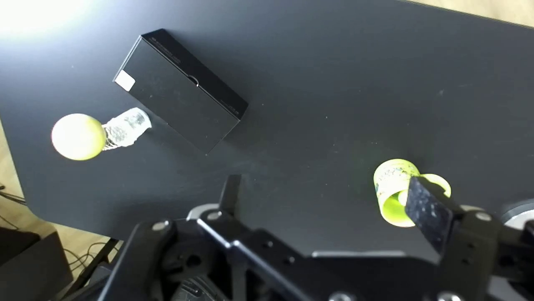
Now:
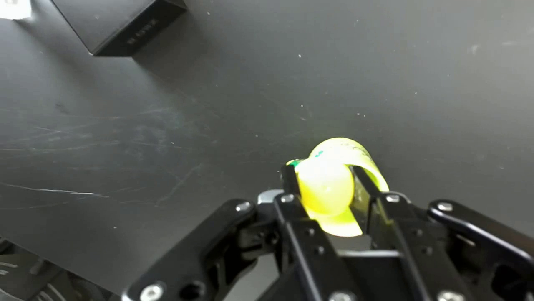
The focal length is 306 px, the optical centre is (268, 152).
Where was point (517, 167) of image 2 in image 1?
[485, 155]
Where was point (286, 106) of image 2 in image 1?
[324, 147]
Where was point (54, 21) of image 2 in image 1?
[166, 126]
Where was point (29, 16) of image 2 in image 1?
[150, 127]
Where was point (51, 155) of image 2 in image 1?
[180, 200]
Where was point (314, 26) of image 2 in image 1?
[332, 99]
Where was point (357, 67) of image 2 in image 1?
[365, 117]
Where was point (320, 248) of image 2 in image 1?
on the gripper
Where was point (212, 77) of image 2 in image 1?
[272, 139]
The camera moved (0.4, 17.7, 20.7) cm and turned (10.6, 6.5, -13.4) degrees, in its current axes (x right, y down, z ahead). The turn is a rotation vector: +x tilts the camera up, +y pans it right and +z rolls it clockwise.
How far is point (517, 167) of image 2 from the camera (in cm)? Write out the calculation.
In image 1: (485, 155)
Lens distortion: small
Without the rotation = (485, 155) rotated by (-10.6, -6.5, 13.4) degrees = (430, 255)
Shift in y = 255 - 167 = 88 px
Pixels from centre = 255 - 152 = 103 px
Depth = (focal length · move down - pixels from centre · move ahead) / shift = (306 · 17.7 - 103 · 20.7) / 88 = (5416.2 - 2132.1) / 88 = 3284.1 / 88 = 37.3 cm
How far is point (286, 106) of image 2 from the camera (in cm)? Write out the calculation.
In image 1: (324, 147)
Lens distortion: small
Without the rotation = (324, 147) rotated by (-10.6, -6.5, 13.4) degrees = (283, 213)
Shift in y = 213 - 106 = 107 px
Pixels from centre = 213 - 152 = 61 px
Depth = (focal length · move down - pixels from centre · move ahead) / shift = (306 · 17.7 - 61 · 20.7) / 107 = (5416.2 - 1262.7) / 107 = 4153.5 / 107 = 38.8 cm
